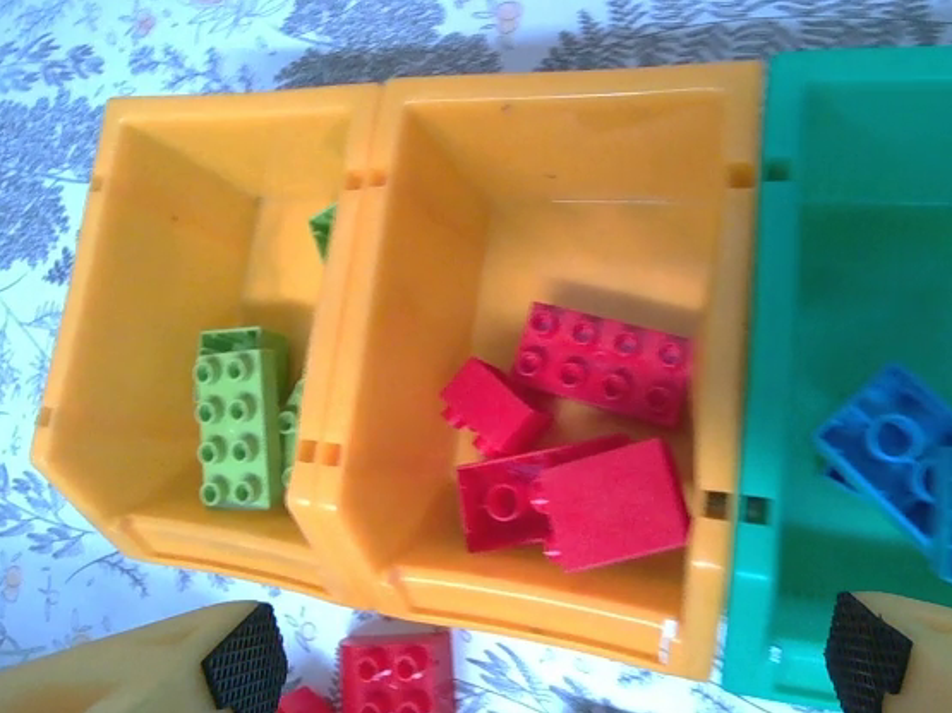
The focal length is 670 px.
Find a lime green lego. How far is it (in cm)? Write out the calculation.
Pixel: (235, 381)
Edge pixels: (235, 352), (240, 508)
Apparent span = sqrt((240 - 235)**2 + (508 - 352)**2) = 156 px
Real span ~ 6.1 cm
Distance from the camera = focal length * real span / apparent span = 670 * 6.1 / 156 = 26.2 cm
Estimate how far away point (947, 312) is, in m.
0.229
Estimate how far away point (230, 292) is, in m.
0.308
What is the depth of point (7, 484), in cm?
34.5
